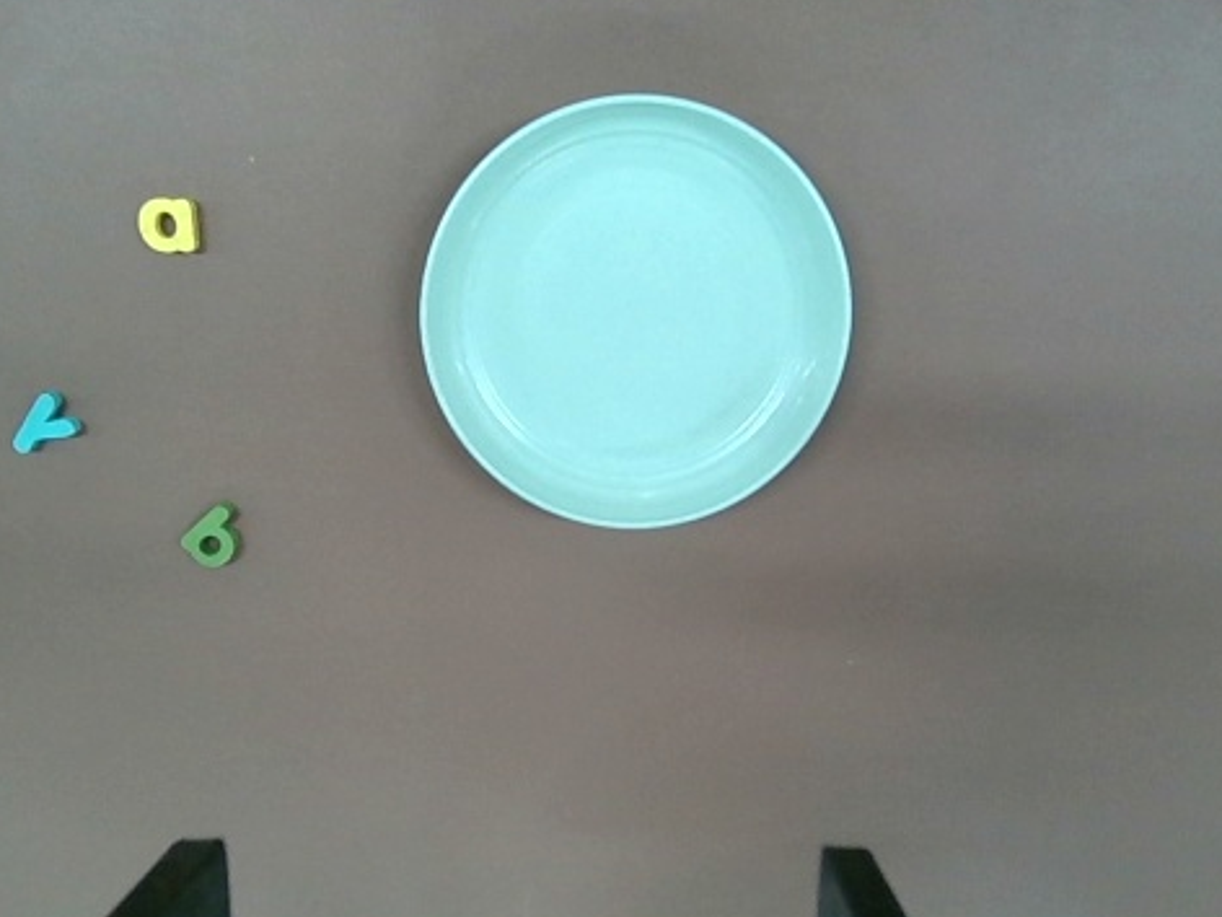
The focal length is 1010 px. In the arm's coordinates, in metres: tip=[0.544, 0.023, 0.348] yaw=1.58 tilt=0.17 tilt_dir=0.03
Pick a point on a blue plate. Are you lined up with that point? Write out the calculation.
Blue plate: at (635, 294)
Spot straight below the gripper: (567, 424)
Offset right in the picture ≈ 0.034 m
Offset up in the picture ≈ 0.064 m
Picture right, in the arm's axes = (cos(yaw), sin(yaw)) = (cos(1.58), sin(1.58)) = (-0.009, 1.000)
Picture up, in the arm's axes = (-sin(yaw), cos(yaw)) = (-1.000, -0.009)
Move = offset right × picture right + offset up × picture up = 0.034 × (-0.009, 1.000) + 0.064 × (-1.000, -0.009) = (-0.064, 0.033) m
Goal = tip + move = (0.544, 0.023) + (-0.064, 0.033) = (0.480, 0.056) m
Length of the move = √((-0.064)² + 0.033²) = 0.072 m
Lined up (within 0.02 m)? 0.072 ≥ 0.02, so no
